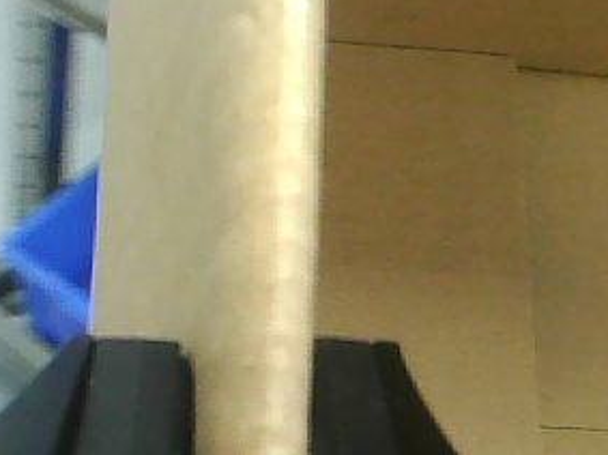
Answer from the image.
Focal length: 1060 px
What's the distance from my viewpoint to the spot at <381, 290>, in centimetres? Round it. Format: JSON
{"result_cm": 34}

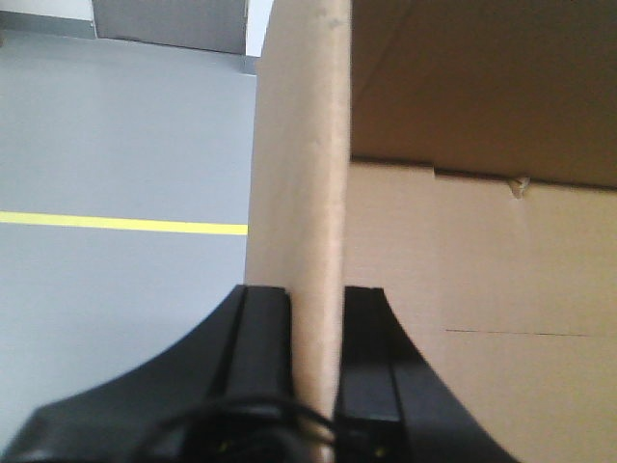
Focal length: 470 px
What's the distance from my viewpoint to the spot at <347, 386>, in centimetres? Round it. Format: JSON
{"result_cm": 8}

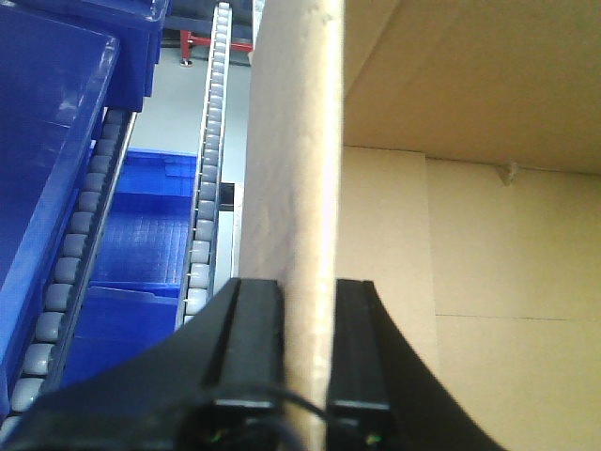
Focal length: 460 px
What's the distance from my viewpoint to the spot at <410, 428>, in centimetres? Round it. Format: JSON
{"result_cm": 7}

